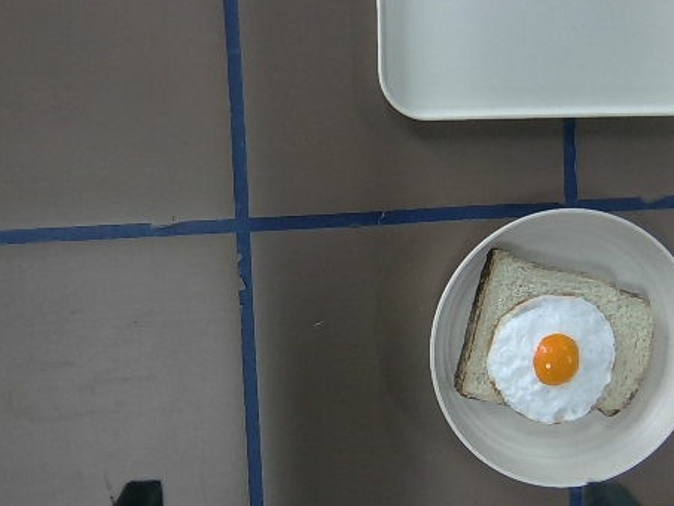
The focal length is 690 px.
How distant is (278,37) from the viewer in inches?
18.84

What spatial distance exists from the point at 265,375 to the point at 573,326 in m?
0.220

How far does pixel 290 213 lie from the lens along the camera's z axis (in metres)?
0.488

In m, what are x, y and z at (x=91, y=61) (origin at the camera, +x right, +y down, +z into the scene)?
(-0.168, -0.131, 0.466)

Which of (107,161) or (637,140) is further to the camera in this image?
(637,140)

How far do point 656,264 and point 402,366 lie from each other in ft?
0.638

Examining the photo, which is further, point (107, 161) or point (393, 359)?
point (393, 359)

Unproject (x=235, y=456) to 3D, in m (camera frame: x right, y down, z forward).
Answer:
(-0.073, 0.146, 0.495)

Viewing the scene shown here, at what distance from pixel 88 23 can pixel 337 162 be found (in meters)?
0.194

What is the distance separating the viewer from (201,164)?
1.571ft

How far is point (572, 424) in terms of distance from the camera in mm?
516

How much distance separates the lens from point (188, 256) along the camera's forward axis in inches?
18.98

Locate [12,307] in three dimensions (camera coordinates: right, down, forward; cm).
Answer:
(-22.5, 3.8, 47.1)

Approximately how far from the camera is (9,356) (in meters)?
0.473

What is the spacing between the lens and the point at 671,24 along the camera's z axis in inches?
19.96

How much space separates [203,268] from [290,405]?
11.7cm

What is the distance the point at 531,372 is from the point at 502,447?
2.43 inches

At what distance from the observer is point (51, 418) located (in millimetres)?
479

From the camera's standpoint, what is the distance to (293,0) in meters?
0.478

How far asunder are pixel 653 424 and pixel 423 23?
0.332 metres
